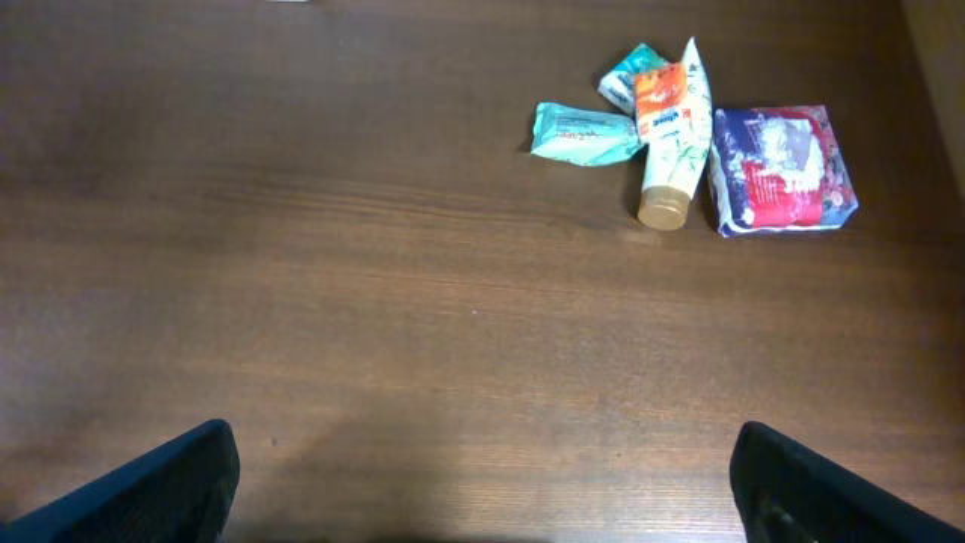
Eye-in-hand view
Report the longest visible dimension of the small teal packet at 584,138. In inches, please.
4.6 inches
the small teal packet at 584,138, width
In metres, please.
0.057 metres
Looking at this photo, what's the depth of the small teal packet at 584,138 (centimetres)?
51.2 centimetres
